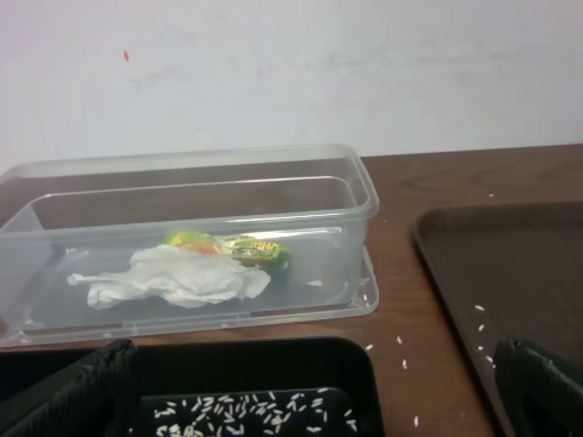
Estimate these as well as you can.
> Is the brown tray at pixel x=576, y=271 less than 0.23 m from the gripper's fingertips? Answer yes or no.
No.
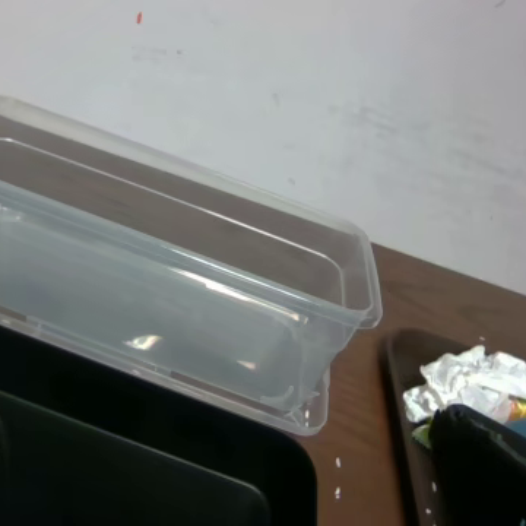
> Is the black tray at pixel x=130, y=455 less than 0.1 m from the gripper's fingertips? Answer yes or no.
No.
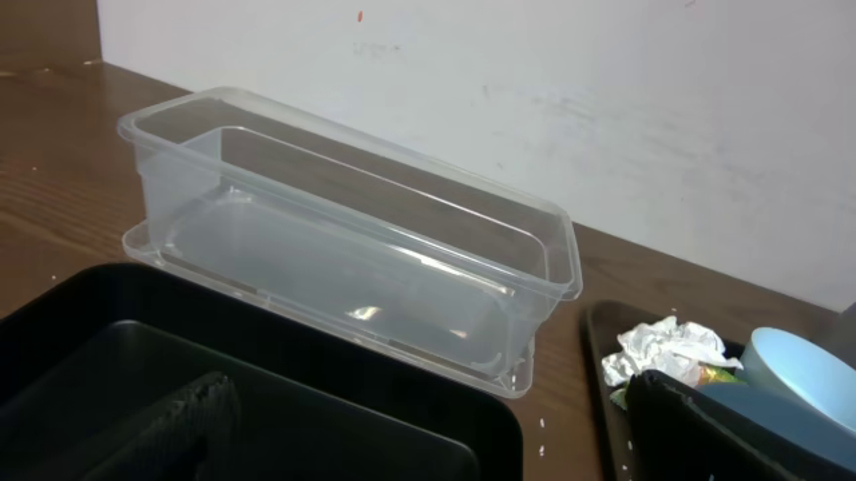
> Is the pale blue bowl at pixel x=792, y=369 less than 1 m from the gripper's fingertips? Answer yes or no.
Yes.
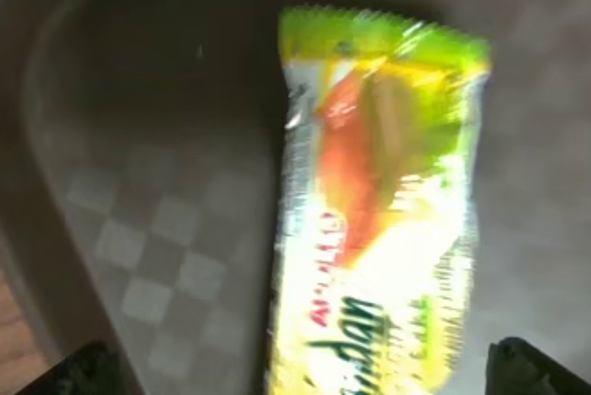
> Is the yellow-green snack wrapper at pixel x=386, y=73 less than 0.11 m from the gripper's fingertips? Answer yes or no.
Yes.
